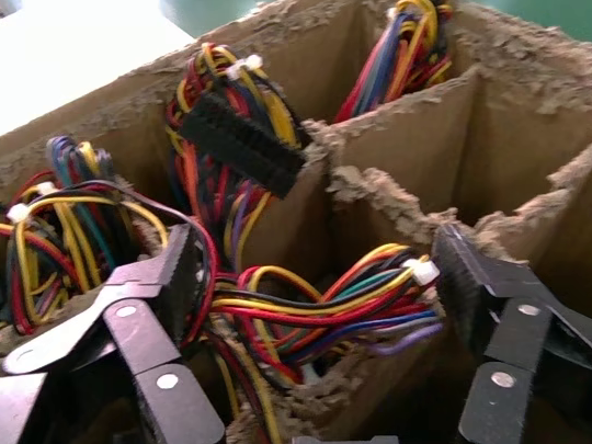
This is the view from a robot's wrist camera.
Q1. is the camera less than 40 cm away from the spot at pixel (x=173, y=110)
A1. Yes

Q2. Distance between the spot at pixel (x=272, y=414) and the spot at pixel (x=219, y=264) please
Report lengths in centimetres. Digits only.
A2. 7.7

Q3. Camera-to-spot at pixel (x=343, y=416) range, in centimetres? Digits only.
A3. 15.0

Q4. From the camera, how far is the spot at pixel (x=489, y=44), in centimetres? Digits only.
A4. 23.8

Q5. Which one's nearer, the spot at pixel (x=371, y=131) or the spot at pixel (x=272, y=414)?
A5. spot at pixel (x=272, y=414)

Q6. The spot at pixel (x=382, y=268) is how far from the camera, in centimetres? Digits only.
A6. 16.7

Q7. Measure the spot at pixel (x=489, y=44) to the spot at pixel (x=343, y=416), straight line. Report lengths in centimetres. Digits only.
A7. 19.0

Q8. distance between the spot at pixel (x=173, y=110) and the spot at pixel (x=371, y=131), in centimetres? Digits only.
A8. 10.5

